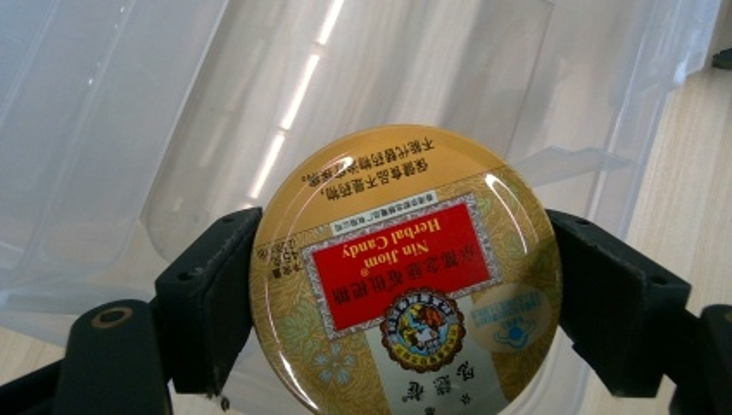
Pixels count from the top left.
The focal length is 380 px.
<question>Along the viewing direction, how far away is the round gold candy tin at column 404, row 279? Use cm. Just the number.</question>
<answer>7.9</answer>
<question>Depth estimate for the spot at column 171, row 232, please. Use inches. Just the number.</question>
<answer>8.0</answer>
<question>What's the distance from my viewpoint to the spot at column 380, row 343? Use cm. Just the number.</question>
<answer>7.8</answer>
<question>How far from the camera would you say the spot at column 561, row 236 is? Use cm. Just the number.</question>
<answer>8.8</answer>
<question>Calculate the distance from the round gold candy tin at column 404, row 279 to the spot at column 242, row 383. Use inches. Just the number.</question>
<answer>6.2</answer>
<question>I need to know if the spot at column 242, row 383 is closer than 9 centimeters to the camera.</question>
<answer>no</answer>
